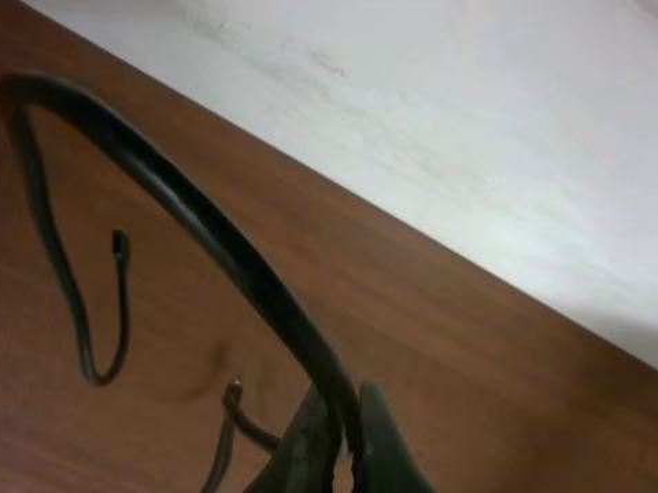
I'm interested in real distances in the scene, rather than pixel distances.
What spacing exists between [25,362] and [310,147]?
36.9cm

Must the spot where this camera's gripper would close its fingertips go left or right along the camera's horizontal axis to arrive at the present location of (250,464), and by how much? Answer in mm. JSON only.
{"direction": "left", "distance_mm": 83}

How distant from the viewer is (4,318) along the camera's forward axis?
0.435m

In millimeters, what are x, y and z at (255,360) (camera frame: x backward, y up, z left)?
(-486, -124, 79)

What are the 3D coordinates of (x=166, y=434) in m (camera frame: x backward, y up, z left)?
(-0.438, -0.183, 0.157)

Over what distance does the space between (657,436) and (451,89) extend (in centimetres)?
59.0

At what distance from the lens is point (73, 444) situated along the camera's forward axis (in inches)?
16.35

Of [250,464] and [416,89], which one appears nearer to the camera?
[416,89]

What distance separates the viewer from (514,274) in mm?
593

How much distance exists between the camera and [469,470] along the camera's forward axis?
0.511m

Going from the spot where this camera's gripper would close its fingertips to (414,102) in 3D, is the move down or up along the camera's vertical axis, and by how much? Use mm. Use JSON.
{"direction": "up", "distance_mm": 171}

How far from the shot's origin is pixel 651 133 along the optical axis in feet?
1.108

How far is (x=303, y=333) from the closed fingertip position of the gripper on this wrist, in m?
0.026

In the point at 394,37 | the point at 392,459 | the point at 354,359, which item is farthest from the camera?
the point at 354,359

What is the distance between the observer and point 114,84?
549 millimetres

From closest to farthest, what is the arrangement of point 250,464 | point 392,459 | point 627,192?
point 392,459
point 627,192
point 250,464

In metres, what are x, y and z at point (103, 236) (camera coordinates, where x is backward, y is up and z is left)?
(-0.485, 0.011, 0.239)

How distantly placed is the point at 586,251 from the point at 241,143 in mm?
433

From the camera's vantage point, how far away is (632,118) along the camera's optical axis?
0.335 m

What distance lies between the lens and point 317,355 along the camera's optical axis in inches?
3.19

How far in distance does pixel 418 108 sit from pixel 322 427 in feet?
1.304

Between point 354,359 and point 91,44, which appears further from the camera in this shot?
point 91,44

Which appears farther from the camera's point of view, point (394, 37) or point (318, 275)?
point (318, 275)

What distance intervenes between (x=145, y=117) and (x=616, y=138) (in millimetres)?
500

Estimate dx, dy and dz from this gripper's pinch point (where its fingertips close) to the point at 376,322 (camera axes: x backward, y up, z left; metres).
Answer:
(-0.446, -0.059, -0.054)

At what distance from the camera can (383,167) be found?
523 mm

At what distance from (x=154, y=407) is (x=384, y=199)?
353 mm
